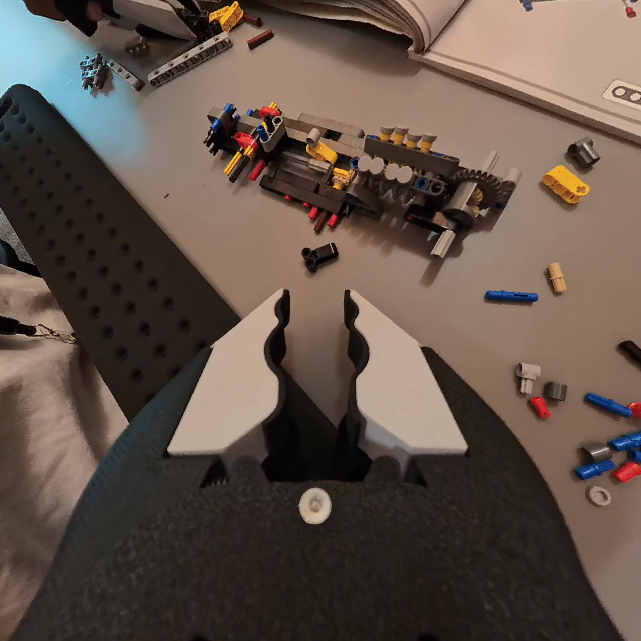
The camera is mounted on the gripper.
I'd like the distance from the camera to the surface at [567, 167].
157 mm

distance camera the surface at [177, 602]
39 mm

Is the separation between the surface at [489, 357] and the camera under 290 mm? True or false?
true

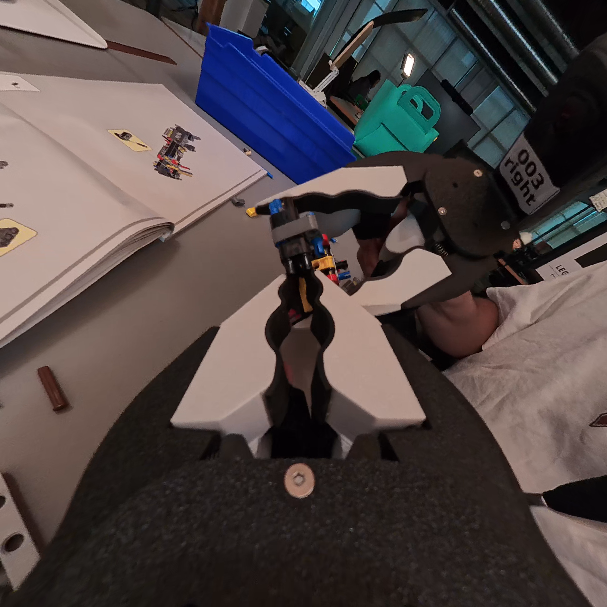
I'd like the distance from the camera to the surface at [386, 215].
182 mm

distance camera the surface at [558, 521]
199 mm

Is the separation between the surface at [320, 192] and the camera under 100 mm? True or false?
false

